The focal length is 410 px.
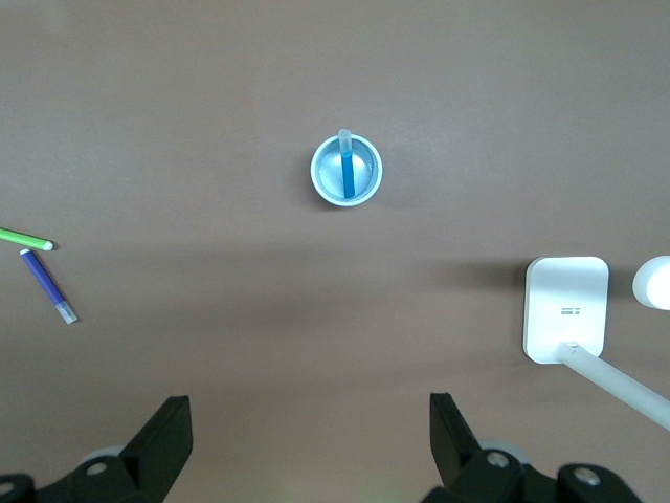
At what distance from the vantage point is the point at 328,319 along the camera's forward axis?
640 mm

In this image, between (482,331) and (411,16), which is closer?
(411,16)

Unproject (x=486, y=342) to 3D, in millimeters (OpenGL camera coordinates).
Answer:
(236, -141, -641)

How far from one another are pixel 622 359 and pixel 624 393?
217 mm

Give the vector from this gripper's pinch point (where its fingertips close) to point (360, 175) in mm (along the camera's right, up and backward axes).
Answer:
(45, 175, -437)

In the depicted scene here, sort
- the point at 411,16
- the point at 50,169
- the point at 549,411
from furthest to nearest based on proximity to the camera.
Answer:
the point at 549,411 → the point at 50,169 → the point at 411,16

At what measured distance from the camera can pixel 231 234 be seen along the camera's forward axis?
0.62m

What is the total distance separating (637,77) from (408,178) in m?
0.36

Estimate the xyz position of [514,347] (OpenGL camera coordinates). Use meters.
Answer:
(0.282, -0.150, -0.642)

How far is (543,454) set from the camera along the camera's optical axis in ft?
2.19

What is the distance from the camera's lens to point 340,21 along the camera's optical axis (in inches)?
22.60

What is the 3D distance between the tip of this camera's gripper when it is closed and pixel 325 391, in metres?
0.52

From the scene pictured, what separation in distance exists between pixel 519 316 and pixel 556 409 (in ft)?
0.56

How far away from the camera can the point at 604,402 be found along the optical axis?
2.143 feet

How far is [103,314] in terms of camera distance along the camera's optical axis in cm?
64.5

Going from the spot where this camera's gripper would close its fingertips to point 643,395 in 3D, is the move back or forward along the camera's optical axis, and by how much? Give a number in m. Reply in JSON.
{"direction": "forward", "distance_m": 0.274}

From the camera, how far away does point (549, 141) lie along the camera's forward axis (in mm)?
594

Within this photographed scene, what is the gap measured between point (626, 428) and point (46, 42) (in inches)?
42.50

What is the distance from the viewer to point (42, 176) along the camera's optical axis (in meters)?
0.61

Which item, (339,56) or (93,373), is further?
(93,373)

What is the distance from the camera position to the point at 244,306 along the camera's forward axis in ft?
2.10

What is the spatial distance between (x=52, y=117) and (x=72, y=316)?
0.31m

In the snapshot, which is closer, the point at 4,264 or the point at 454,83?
the point at 454,83

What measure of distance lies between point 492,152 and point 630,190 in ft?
0.71

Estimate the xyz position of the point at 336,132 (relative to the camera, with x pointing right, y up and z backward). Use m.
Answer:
(-0.001, 0.178, -0.598)

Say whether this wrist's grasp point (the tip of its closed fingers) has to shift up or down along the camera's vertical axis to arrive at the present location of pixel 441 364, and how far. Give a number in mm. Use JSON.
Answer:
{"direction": "down", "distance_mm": 118}

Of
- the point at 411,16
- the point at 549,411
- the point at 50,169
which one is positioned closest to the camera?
the point at 411,16
